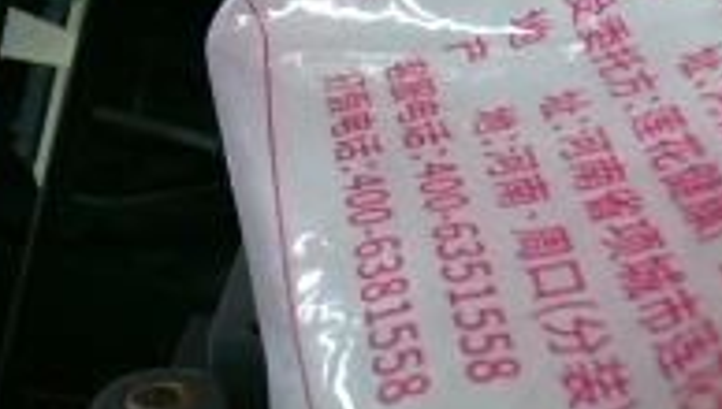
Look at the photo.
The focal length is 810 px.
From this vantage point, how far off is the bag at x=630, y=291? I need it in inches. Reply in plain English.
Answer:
The bag at x=630, y=291 appears at a camera distance of 2.9 in.
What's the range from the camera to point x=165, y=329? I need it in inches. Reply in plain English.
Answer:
Relative to the camera, point x=165, y=329 sits at a depth of 71.4 in.
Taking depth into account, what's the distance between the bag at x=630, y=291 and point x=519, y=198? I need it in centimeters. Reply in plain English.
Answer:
The Euclidean distance from the bag at x=630, y=291 to point x=519, y=198 measures 1.5 cm.
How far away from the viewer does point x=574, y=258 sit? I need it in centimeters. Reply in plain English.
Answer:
Point x=574, y=258 sits 7.7 cm from the camera.
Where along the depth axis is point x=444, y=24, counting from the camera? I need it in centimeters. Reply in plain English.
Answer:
The z-distance from the camera to point x=444, y=24 is 9.8 cm.
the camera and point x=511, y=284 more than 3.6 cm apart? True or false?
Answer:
True
